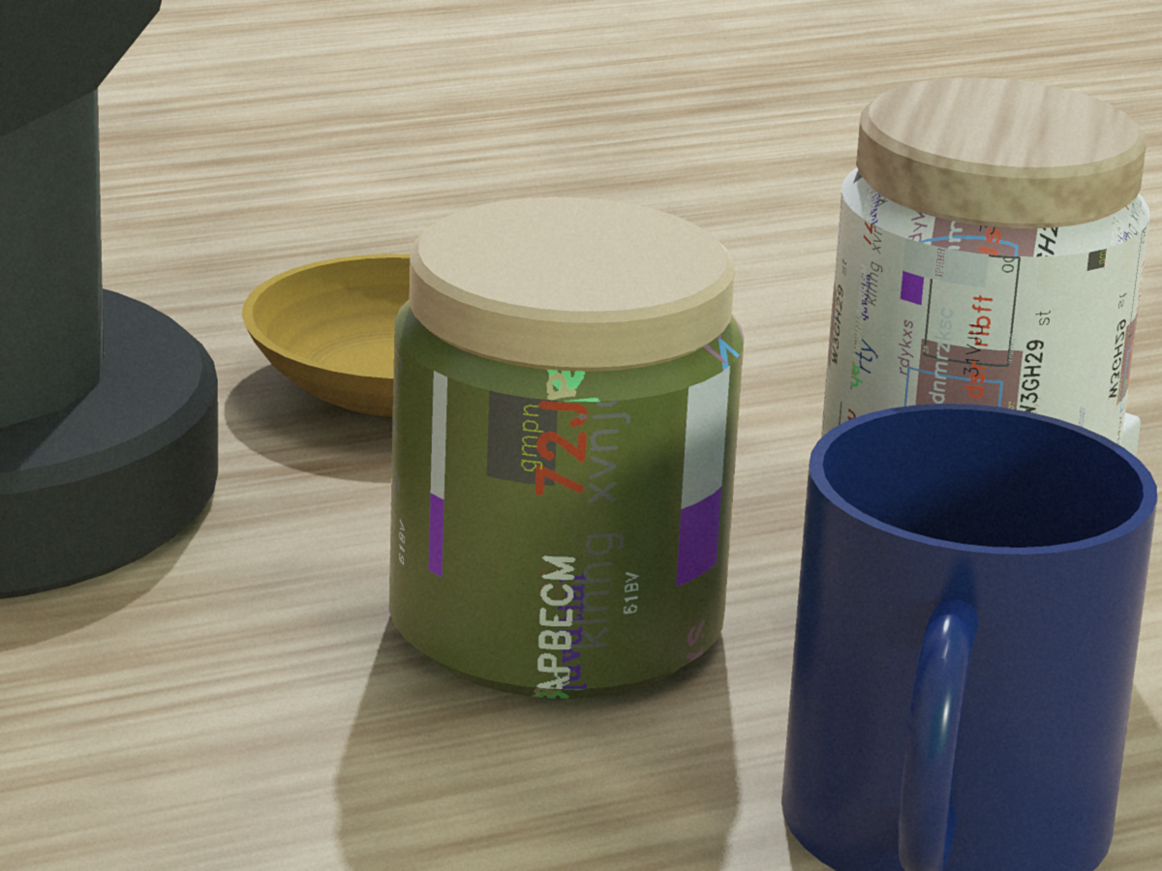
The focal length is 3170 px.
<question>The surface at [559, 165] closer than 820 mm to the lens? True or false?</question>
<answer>false</answer>
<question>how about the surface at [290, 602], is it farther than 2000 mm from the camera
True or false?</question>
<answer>false</answer>
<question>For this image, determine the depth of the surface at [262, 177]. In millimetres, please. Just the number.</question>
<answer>1076</answer>
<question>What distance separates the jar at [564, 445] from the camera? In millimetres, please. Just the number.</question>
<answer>726</answer>
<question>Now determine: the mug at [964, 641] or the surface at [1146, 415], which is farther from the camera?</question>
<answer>surface at [1146, 415]</answer>
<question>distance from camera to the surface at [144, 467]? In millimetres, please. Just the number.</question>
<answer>802</answer>
